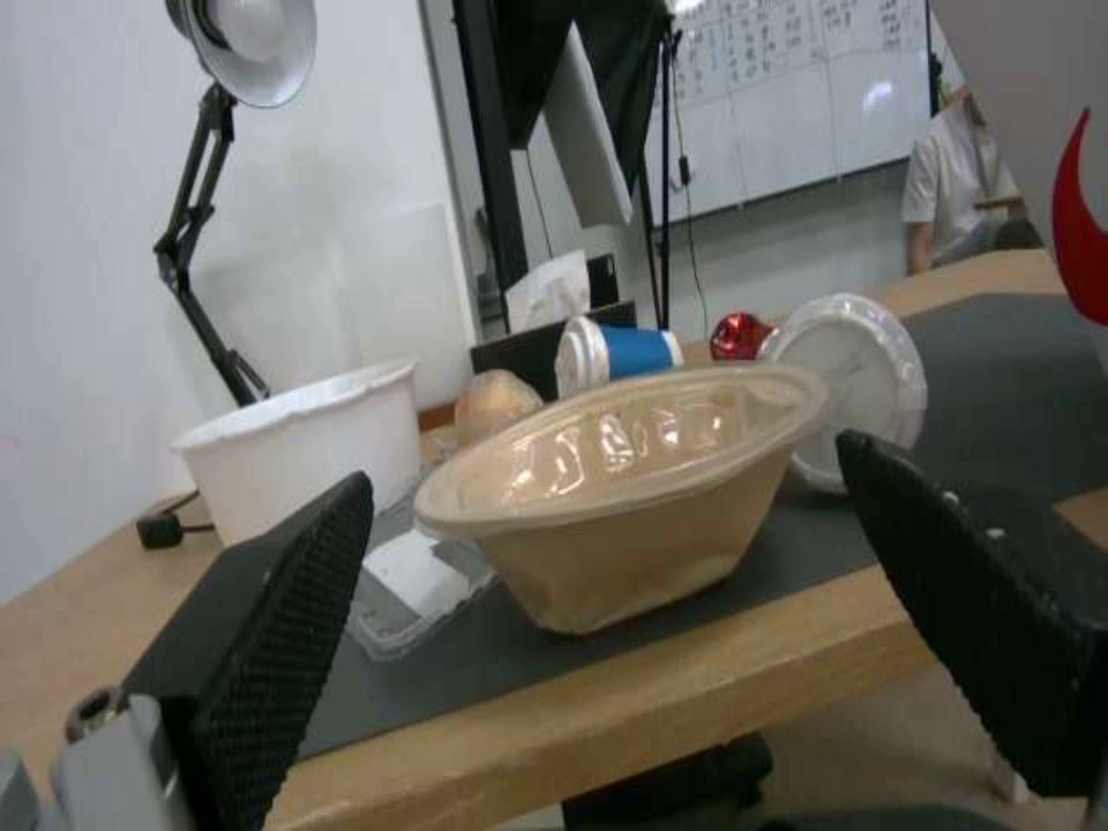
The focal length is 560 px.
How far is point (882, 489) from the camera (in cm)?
10.5
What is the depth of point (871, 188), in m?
3.09
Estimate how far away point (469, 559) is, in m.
0.36
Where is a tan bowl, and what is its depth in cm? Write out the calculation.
Position in the image: (624, 498)
Edge pixels: (486, 552), (817, 424)
Apparent span = sqrt((817 - 486)**2 + (552 - 424)**2) = 355 px
Actual span ~ 14.4 cm
Distance = focal length * actual span / apparent span = 560 * 14.4 / 355 = 22.7 cm
